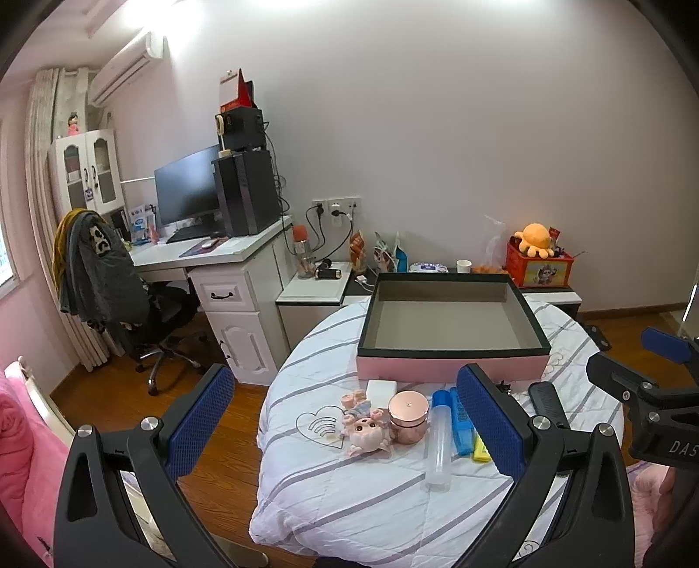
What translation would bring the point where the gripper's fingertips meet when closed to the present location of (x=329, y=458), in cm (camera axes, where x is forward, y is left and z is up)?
(13.1, 1.5, -15.9)

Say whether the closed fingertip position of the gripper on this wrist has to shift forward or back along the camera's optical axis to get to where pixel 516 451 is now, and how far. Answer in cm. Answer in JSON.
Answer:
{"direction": "back", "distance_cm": 7.3}

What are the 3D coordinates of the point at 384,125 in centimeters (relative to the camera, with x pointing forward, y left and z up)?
(108.6, -19.2, 76.0)

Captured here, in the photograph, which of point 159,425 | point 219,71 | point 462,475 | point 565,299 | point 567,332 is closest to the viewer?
point 159,425

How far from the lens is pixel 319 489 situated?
8.94 inches

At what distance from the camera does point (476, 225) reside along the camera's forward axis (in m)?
1.206

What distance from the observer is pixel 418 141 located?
3.579 ft

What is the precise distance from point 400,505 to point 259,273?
982mm

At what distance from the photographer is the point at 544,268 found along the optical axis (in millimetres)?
1008

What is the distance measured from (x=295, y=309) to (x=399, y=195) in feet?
2.395

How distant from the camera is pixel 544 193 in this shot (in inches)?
40.87

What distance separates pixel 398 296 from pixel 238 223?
0.843 m

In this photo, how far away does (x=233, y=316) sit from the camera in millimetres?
1071

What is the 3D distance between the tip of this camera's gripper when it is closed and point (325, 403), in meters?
0.239

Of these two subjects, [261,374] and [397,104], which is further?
[261,374]

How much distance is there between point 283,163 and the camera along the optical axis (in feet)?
4.137

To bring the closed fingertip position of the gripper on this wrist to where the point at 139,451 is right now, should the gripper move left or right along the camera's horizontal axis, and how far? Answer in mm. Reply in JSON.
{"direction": "left", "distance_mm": 56}

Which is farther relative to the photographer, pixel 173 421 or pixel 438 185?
pixel 438 185

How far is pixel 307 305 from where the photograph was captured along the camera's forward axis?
45.76 inches

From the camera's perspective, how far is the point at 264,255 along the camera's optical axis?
110.4cm

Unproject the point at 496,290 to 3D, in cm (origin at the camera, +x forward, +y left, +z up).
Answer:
(48.9, -31.6, -0.5)

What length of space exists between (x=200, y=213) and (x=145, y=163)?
2.594 feet

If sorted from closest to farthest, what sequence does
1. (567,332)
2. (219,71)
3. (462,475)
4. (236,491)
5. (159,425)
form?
(159,425), (462,475), (567,332), (236,491), (219,71)

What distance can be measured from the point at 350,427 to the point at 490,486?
0.578 ft

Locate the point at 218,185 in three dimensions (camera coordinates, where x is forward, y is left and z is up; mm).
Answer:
(1010, 534, 439)

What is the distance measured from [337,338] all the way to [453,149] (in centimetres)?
109.2

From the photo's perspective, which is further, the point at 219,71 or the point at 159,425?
the point at 219,71
